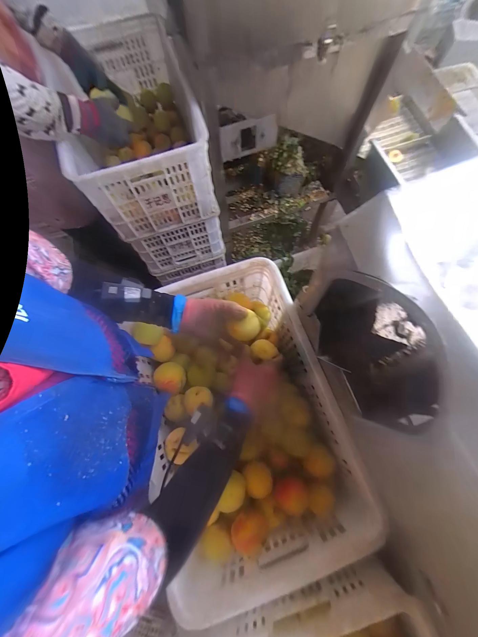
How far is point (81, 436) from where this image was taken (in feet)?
0.693

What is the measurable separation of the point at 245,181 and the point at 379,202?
112.1 cm

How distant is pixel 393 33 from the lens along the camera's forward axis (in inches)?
27.52

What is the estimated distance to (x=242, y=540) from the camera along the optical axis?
17.06 inches

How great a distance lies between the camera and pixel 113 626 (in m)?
0.202

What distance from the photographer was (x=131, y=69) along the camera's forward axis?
800mm

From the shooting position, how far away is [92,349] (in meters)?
0.260

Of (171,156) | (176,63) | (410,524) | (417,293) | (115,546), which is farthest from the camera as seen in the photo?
(176,63)

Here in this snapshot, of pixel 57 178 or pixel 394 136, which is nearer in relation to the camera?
pixel 57 178

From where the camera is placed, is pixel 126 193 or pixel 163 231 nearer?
pixel 126 193

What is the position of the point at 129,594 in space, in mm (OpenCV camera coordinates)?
(-94, 236, 213)

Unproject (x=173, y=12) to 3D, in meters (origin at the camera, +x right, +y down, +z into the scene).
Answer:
(-0.142, -0.663, 0.538)

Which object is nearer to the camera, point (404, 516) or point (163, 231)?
point (404, 516)

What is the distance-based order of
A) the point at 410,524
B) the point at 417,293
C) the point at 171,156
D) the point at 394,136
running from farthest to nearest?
1. the point at 394,136
2. the point at 171,156
3. the point at 410,524
4. the point at 417,293

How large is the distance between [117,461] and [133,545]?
78 millimetres

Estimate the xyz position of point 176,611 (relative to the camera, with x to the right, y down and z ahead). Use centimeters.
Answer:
(-9.2, 43.2, 36.7)

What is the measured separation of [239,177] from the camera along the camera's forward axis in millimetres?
1174

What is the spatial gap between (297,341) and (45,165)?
83.6cm

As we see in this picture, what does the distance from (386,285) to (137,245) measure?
2.987ft

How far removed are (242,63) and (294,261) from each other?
2.657ft

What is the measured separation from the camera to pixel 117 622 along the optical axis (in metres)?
0.205

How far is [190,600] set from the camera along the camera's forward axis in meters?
0.372

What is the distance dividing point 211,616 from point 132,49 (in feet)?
4.406
